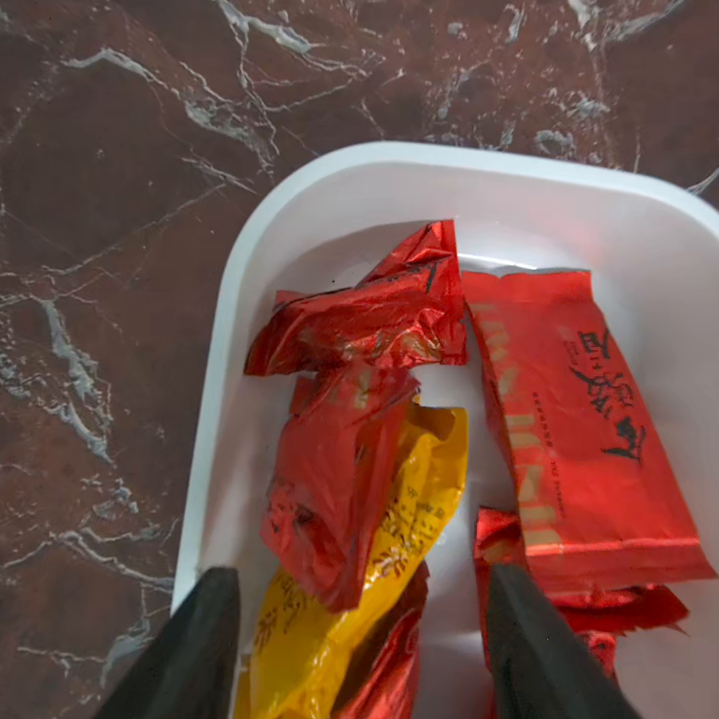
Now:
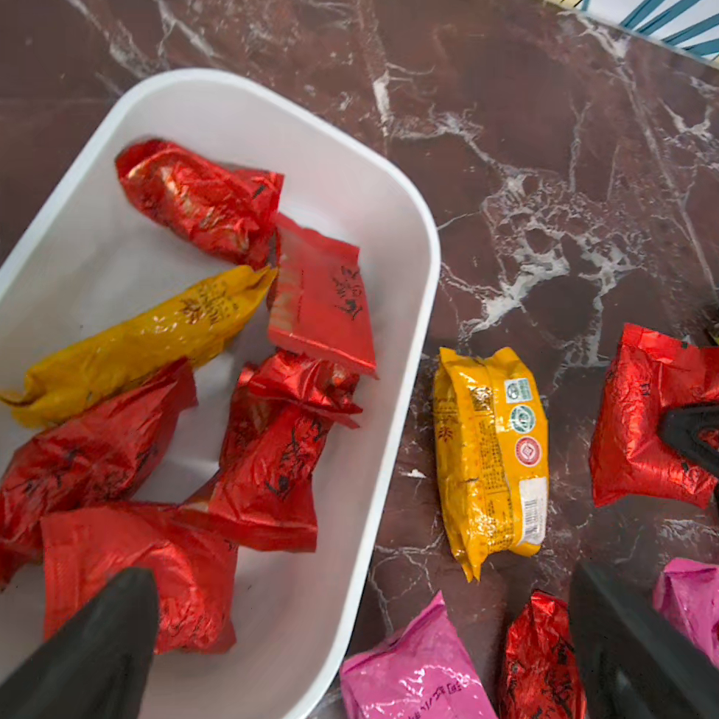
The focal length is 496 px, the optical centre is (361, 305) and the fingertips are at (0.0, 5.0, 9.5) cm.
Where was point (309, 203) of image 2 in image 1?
[495, 229]
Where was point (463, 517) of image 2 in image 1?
out of view
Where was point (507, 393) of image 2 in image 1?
out of view
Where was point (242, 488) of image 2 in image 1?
out of view
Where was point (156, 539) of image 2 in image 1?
out of view
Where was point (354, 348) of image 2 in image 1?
[658, 521]
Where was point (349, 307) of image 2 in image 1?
[626, 440]
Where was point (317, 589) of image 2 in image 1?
out of view
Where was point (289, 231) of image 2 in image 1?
[485, 304]
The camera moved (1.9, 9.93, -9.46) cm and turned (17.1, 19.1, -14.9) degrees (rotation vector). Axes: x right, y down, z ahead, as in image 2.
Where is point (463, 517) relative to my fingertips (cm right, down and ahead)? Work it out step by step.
In image 1: out of view, so can't triangulate
Depth ≈ 25.8 cm
Right of the camera ≈ 5.3 cm
Down from the camera ≈ 10.4 cm
From the fingertips = (right, down, depth) - fingertips = (5.3, 10.4, 25.8) - (0.0, 5.0, 9.5) = (5.3, 5.4, 16.3) cm
Between the fingers? no
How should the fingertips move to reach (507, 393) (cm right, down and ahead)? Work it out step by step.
In image 1: out of view, so can't triangulate
Depth ≈ 28.0 cm
Right of the camera ≈ 8.2 cm
Down from the camera ≈ 4.6 cm
From the fingertips = (right, down, depth) - fingertips = (8.2, 4.6, 28.0) - (0.0, 5.0, 9.5) = (8.2, -0.4, 18.5) cm
Between the fingers? no
